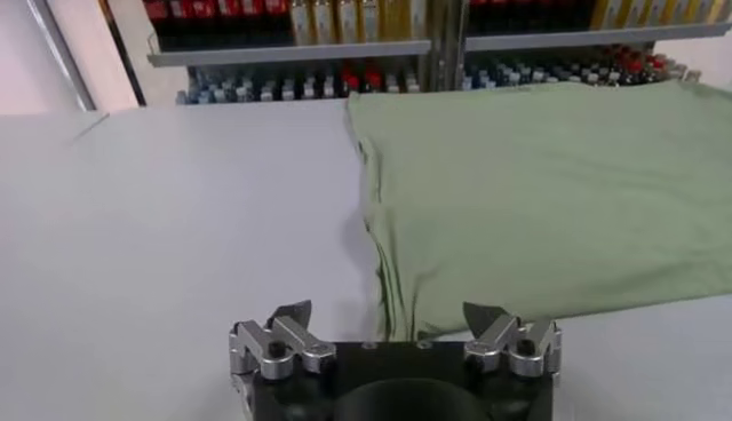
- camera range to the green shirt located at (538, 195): 36 cm
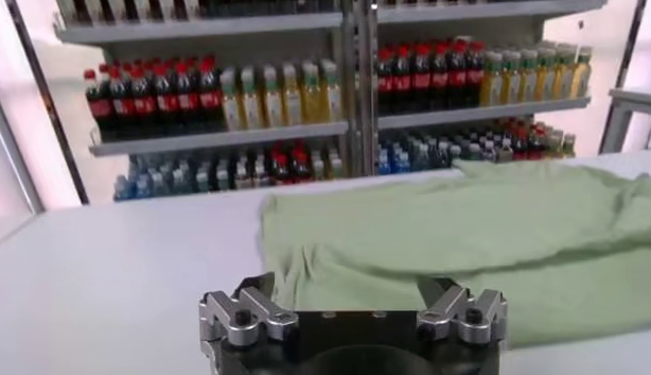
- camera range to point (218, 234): 46 cm
